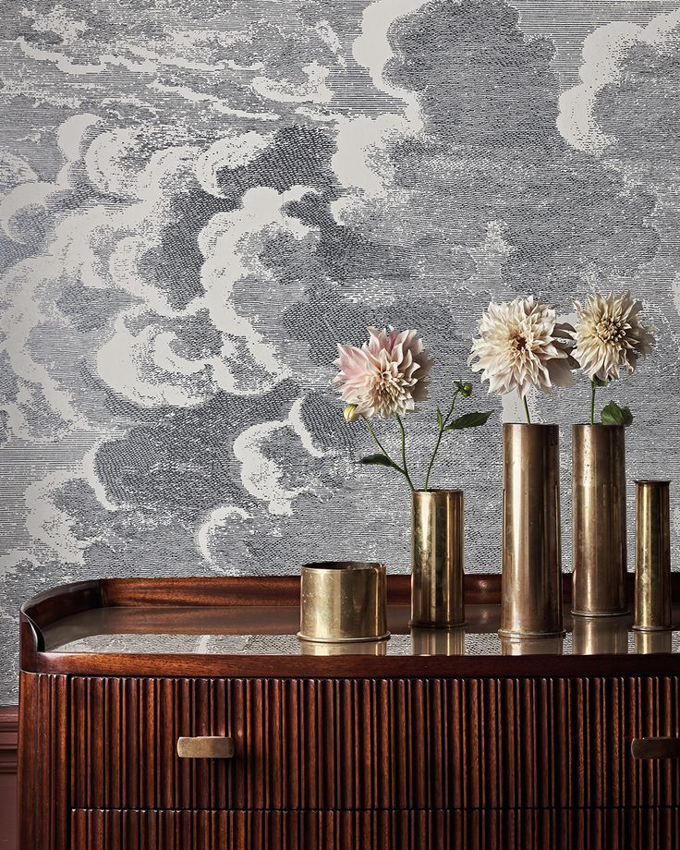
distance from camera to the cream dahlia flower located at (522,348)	181.5 cm.
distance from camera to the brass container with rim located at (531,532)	180.7 cm.
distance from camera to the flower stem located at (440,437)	191.9 cm.
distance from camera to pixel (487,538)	226.8 cm.
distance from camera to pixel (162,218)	227.0 cm.
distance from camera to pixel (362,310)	226.6 cm.
